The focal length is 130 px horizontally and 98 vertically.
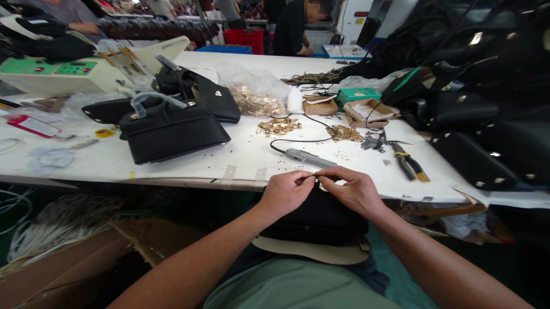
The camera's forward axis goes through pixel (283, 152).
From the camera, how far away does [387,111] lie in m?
0.54

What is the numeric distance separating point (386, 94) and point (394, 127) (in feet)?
0.63

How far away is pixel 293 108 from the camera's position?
0.60 m

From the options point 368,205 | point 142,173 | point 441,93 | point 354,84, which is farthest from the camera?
point 354,84

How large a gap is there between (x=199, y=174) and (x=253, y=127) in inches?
11.73

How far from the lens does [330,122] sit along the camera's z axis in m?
0.59

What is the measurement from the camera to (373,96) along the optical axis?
56.3 cm

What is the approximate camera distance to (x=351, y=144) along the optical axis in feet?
1.63

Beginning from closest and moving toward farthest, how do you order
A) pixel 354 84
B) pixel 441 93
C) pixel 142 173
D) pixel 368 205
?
pixel 368 205 < pixel 142 173 < pixel 441 93 < pixel 354 84

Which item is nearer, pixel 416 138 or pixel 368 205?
pixel 368 205

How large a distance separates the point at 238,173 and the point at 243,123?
0.30 m

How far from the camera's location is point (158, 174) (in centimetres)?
39.6

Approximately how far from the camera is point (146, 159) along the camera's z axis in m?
0.37

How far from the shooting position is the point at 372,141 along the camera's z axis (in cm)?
50.8

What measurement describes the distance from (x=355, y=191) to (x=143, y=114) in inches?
22.64

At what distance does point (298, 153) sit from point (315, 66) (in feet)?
3.27

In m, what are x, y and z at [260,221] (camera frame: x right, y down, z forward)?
(-0.037, 0.147, 0.215)

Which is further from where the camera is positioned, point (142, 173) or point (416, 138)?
point (416, 138)

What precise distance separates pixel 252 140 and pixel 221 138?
0.369 ft

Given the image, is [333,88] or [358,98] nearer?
[358,98]

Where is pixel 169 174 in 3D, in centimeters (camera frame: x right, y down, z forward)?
(-33.7, 8.5, 39.6)

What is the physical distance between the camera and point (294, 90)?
625 millimetres

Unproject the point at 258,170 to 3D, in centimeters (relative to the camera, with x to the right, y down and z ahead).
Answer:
(-7.5, 7.2, 41.6)
